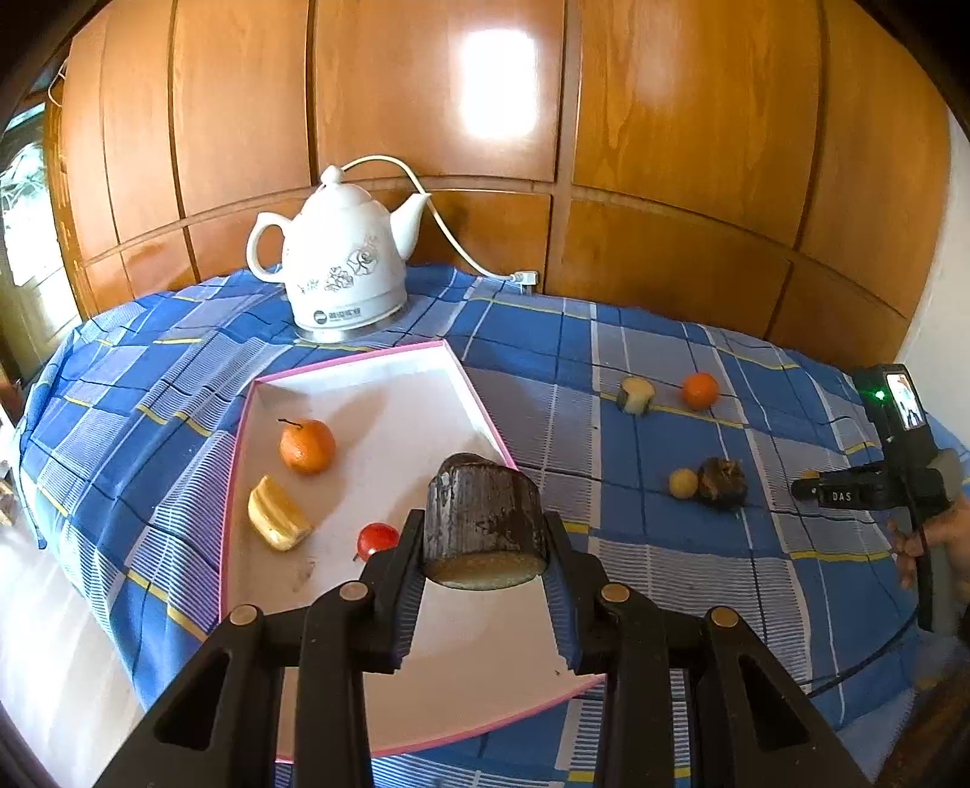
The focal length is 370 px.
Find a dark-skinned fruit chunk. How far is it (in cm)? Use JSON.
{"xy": [483, 522], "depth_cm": 9.3}
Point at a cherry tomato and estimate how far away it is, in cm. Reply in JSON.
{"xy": [376, 539], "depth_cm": 19.1}
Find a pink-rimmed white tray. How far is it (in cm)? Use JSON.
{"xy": [363, 388], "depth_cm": 32.3}
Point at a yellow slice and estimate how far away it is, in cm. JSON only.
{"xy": [277, 514], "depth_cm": 19.6}
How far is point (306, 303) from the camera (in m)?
0.37
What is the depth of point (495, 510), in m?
0.10
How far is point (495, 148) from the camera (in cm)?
39.7
